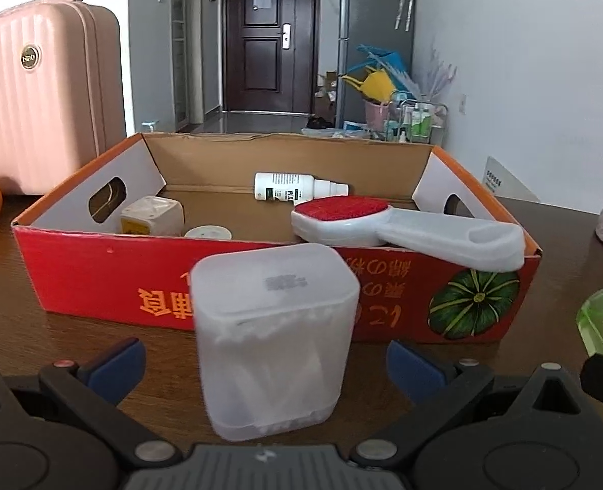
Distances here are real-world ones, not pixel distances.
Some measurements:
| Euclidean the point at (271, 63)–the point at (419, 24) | 227.9 centimeters |
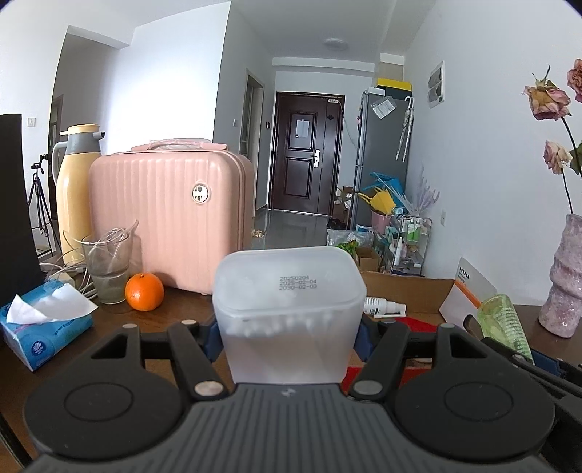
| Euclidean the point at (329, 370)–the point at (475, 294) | 125.1 centimeters |
